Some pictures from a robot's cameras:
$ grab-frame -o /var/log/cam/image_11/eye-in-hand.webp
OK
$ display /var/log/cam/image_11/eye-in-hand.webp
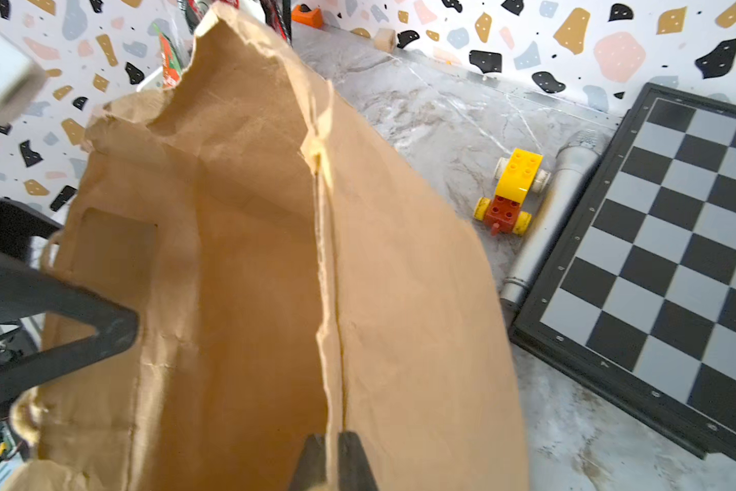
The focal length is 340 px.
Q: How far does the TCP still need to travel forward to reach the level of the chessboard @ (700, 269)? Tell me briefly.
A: Roughly 23.0 centimeters ahead of the tips.
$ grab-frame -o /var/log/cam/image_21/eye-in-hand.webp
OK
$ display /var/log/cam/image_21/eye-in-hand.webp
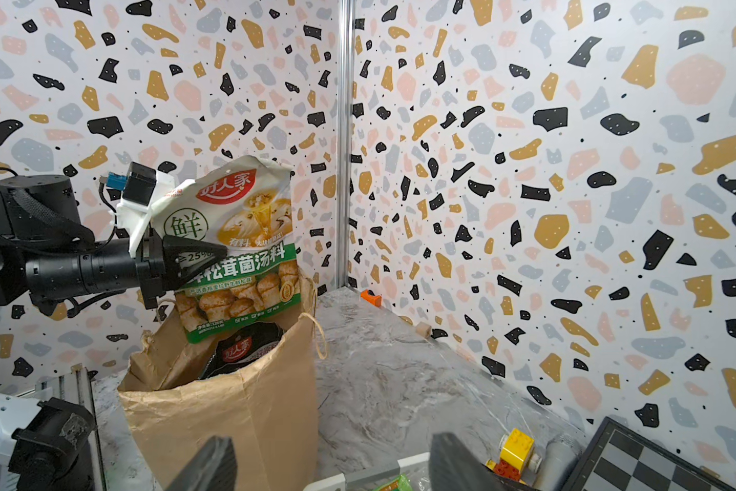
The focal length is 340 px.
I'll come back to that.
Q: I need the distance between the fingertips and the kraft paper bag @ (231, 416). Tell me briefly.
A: Estimated at 30.1 centimeters.
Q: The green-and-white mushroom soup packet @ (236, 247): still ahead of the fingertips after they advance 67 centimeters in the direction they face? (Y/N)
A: N
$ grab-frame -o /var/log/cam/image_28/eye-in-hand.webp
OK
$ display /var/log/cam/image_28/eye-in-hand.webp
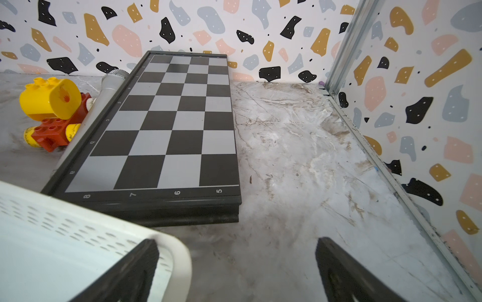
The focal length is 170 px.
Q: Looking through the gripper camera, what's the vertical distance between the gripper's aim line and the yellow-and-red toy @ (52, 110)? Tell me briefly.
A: Target offset 3.5 centimeters up.
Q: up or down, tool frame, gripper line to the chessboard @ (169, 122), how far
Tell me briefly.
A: Roughly 1.8 centimeters up.
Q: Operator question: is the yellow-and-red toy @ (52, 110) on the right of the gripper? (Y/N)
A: N
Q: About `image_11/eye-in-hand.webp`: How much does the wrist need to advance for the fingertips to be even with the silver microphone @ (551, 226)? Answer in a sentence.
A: That'd be 30.0 centimeters.
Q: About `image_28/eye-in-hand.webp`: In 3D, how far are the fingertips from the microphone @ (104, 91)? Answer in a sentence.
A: The gap is 30.5 centimeters.
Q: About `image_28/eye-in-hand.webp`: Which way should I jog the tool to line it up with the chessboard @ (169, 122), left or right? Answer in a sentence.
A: I'd say left.
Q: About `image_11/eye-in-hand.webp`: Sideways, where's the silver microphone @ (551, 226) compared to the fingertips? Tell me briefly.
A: 24.4 centimeters right, roughly.
